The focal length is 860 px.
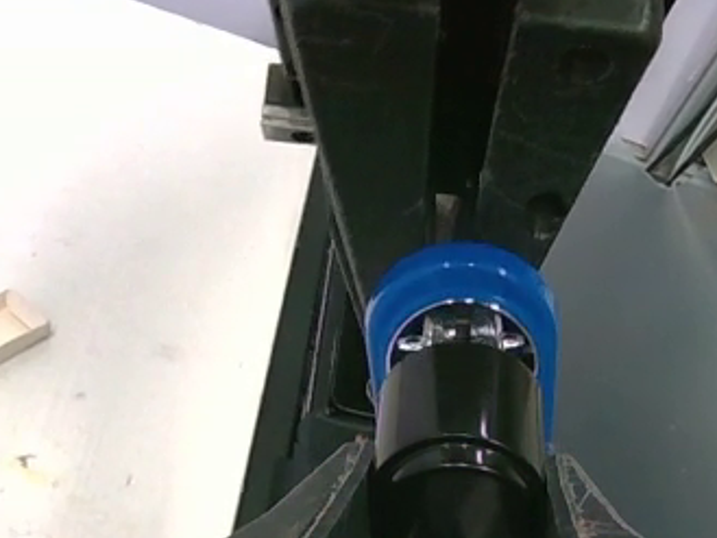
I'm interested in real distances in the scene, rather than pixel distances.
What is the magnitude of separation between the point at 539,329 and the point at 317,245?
0.45 m

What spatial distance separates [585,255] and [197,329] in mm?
324

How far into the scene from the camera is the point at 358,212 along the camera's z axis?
158 millimetres

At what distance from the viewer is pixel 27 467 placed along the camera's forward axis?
442 mm

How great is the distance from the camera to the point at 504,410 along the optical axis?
0.420ft

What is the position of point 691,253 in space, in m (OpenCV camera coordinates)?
(0.294, -0.015, 0.732)

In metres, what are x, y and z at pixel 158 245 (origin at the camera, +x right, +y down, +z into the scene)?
(-0.123, -0.013, 0.567)

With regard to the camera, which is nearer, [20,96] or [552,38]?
[552,38]

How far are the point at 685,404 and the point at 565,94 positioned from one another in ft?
1.74

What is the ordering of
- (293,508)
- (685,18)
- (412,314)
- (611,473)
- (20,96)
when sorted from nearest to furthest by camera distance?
1. (293,508)
2. (412,314)
3. (611,473)
4. (20,96)
5. (685,18)

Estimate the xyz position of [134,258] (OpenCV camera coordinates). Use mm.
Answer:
(-135, -5, 553)

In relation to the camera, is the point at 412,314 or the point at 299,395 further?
the point at 299,395

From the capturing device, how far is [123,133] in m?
0.63

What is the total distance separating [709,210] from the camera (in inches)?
30.98

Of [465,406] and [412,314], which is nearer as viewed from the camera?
[465,406]

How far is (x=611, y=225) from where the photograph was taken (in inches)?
28.54

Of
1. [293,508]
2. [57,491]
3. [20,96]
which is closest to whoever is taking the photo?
[293,508]

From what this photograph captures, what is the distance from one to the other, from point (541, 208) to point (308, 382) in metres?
0.39

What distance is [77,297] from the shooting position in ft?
1.71

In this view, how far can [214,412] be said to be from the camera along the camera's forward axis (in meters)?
0.49

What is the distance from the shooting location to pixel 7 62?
2.113 ft

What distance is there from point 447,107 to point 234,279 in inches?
16.52

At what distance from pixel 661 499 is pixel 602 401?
0.266 ft
